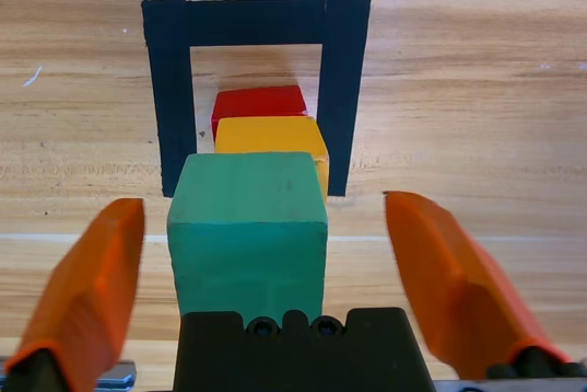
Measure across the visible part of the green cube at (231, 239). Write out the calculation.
Physical size ≈ 4.1 cm
Opposite edges: (169, 241), (327, 236)
Size in pixels = √((327 - 169)² + (241 - 236)²) = 158 px
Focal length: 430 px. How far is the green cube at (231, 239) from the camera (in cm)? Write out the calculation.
Depth = focal length · physical size / size in pixels = 430 · 4.1 / 158 = 11.2 cm
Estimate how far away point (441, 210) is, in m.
0.119
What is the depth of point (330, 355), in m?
0.072
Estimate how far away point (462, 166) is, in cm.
22.9
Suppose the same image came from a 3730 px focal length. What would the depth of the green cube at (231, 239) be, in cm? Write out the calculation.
Depth = focal length · physical size / size in pixels = 3730 · 4.1 / 158 = 96.8 cm
